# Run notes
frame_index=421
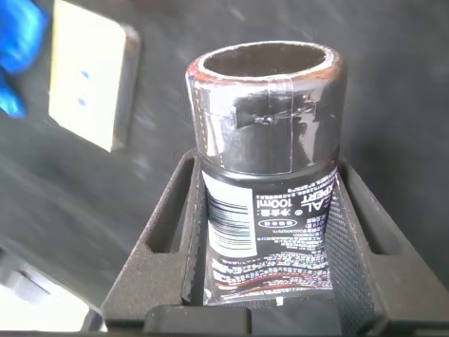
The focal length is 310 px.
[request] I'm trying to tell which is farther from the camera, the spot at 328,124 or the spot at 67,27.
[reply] the spot at 67,27
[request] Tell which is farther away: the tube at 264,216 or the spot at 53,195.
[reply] the spot at 53,195
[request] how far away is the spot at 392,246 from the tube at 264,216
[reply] 1.5 inches
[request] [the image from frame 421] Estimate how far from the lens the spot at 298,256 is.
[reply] 4.4 inches
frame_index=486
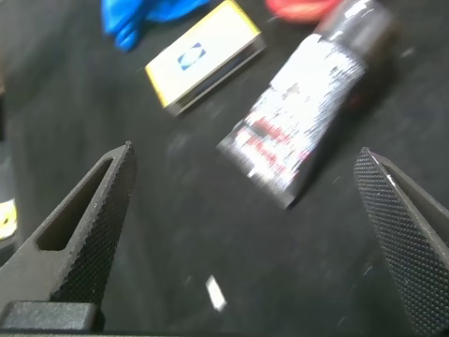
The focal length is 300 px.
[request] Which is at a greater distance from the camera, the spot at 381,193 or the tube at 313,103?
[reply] the tube at 313,103
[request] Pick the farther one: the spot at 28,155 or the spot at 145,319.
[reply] the spot at 28,155
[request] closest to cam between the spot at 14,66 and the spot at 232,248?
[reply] the spot at 232,248
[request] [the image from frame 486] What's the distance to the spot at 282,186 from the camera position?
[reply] 8.2 inches
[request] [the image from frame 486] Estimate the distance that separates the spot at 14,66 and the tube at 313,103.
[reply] 19.2 inches
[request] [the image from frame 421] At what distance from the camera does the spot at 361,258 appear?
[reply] 3.0 inches
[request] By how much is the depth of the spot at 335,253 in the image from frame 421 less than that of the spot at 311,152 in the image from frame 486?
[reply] 3.9 inches
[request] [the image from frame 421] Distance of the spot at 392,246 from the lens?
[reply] 3.2 inches
